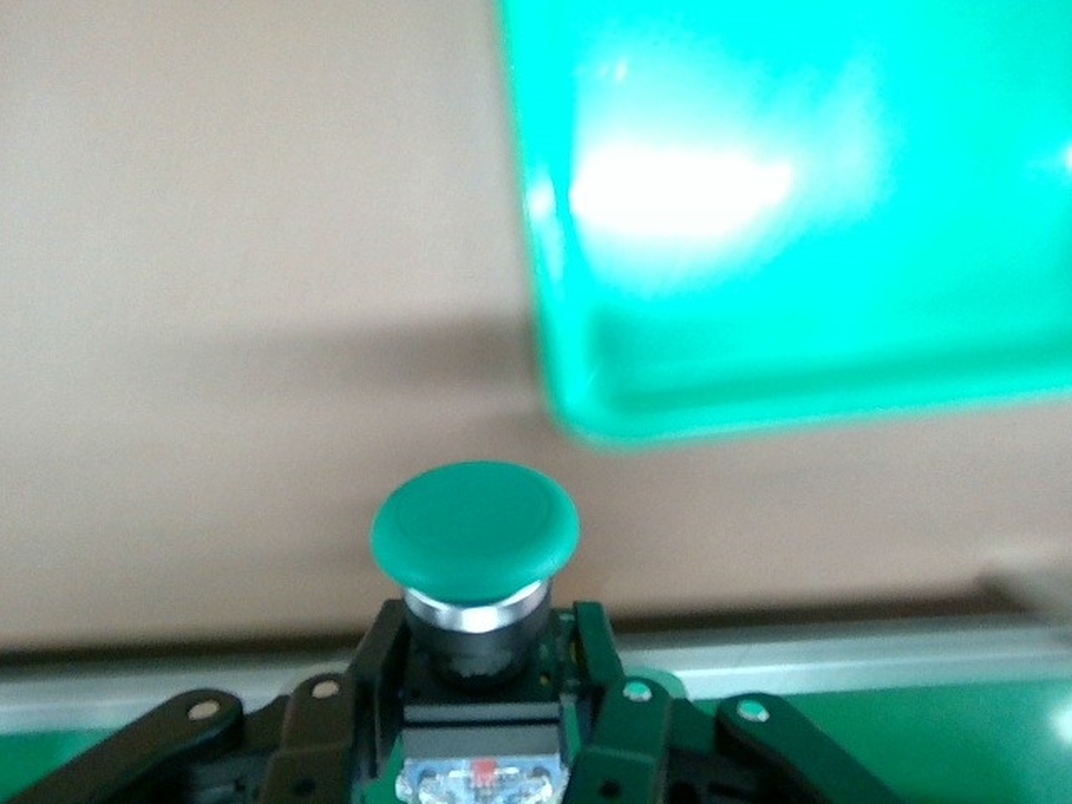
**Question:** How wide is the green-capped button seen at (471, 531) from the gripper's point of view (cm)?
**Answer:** 4.0 cm

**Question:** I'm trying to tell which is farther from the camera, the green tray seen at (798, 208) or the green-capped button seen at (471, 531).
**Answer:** the green tray

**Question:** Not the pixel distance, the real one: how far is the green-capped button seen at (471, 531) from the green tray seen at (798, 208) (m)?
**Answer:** 0.208 m

